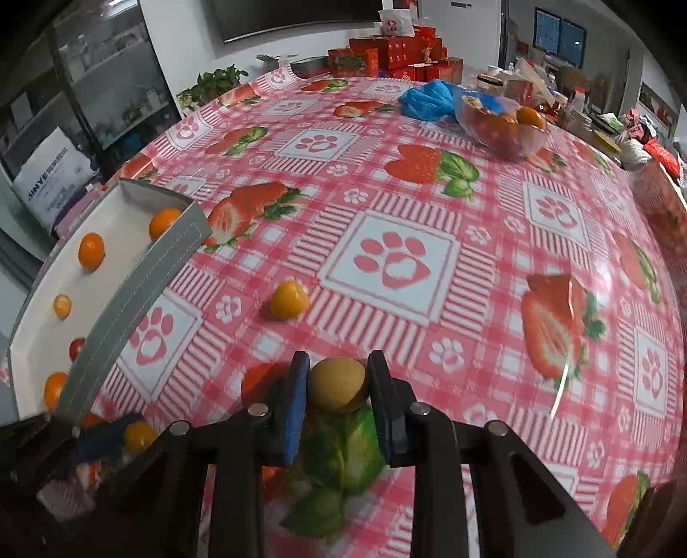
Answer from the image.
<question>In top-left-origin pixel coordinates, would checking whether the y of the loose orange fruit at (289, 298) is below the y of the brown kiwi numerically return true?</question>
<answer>yes</answer>
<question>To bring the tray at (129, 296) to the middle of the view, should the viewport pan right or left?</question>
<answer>left</answer>
